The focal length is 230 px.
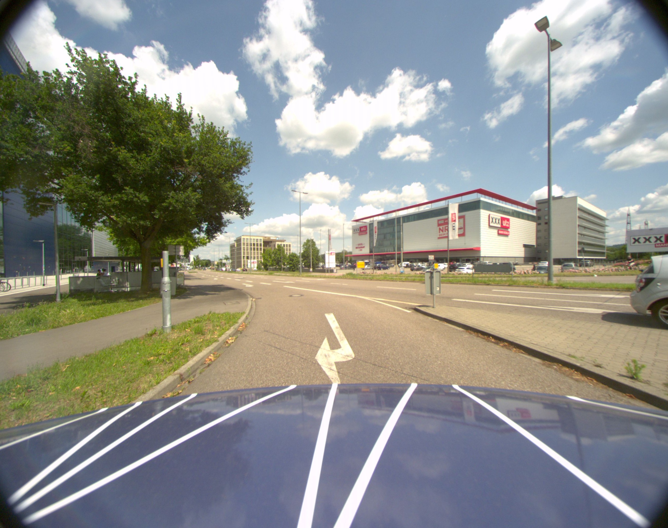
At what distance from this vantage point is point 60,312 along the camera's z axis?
863 cm

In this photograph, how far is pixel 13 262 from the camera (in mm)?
30689

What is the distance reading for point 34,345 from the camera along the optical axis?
5521 millimetres

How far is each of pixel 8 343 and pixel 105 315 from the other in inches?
93.3

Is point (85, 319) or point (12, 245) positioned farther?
point (12, 245)

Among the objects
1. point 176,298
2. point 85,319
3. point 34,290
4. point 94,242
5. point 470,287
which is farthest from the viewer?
point 94,242

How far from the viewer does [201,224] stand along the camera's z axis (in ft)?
50.1

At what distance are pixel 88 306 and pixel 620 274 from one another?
38169mm

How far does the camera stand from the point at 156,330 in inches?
250

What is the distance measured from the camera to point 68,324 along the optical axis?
700 cm

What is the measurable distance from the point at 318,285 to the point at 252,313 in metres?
10.6

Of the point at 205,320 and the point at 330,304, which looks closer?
the point at 205,320

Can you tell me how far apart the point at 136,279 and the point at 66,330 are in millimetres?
12088

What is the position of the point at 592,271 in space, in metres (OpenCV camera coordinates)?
(27.70, 0.52, 25.23)

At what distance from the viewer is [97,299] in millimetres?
12612

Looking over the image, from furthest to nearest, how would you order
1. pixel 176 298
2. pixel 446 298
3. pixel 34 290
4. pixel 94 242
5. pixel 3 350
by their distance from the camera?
pixel 94 242, pixel 34 290, pixel 176 298, pixel 446 298, pixel 3 350

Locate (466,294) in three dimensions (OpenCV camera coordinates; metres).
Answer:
(6.22, 1.29, 11.09)

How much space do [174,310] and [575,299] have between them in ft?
48.8

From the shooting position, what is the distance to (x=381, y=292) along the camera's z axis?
13.1 meters

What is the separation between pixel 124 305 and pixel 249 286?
10820 mm

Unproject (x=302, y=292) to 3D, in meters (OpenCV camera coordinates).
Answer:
(-2.06, 1.63, 14.79)

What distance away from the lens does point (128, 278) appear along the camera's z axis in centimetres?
1657
